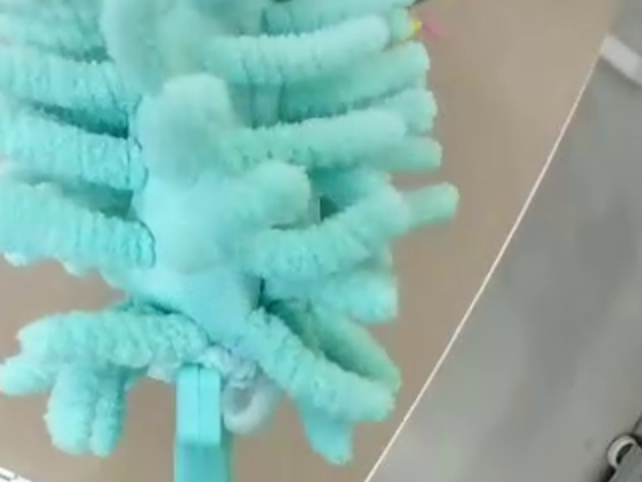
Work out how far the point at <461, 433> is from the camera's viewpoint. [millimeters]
About 1534 mm.
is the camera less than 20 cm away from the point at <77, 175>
Yes.
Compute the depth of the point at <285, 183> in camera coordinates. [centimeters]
About 10.5 cm.
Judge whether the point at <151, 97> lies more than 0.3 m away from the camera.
No.
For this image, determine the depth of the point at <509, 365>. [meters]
About 1.511 m.
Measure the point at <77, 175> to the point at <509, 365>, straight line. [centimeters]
About 149.9 cm.
